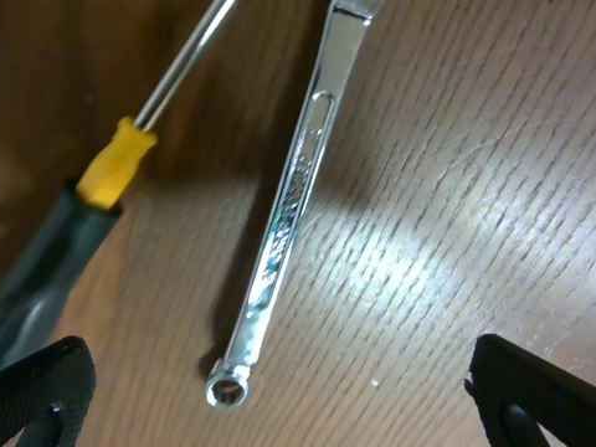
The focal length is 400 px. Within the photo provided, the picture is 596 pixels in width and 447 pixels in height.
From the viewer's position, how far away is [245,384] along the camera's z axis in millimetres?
144

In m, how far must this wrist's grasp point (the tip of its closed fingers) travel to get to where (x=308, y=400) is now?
0.076

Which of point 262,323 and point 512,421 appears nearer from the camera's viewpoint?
point 512,421

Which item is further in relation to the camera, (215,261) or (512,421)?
(215,261)

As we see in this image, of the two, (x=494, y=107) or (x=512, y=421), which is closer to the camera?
(x=512, y=421)

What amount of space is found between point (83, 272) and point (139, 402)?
0.059 m

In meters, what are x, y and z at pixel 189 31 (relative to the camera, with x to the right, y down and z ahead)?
(-0.029, -0.051, 0.106)

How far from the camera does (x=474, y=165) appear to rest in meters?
0.130

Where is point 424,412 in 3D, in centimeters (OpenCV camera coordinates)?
(5.2, 7.9, 17.0)

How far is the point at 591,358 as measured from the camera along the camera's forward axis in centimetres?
16.8

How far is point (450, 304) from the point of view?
150 mm

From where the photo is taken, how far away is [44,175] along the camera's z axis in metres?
0.115

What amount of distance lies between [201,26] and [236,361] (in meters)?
0.104

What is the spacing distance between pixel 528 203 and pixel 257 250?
0.091 metres

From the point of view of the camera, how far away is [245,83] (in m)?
0.113

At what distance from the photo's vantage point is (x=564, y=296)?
0.154m

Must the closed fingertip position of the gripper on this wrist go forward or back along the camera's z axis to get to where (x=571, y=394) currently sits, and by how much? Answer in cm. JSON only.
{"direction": "back", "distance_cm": 2.7}

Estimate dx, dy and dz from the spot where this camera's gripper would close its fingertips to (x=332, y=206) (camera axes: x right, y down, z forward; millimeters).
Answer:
(17, -40, 36)

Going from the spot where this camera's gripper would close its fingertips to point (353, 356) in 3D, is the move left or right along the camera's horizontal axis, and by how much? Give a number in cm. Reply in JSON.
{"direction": "right", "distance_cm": 2.7}

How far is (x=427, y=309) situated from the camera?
15.0cm

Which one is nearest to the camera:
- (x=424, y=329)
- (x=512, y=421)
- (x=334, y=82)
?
(x=512, y=421)

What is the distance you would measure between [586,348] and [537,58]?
0.116 metres

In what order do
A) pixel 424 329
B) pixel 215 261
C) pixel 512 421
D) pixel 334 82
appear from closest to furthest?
pixel 512 421, pixel 334 82, pixel 215 261, pixel 424 329

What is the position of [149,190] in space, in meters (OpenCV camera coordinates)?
(-0.046, -0.010, 0.122)

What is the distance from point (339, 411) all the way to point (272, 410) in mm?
27

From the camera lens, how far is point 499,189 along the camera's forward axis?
13.5 cm

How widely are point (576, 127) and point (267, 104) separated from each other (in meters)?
0.096
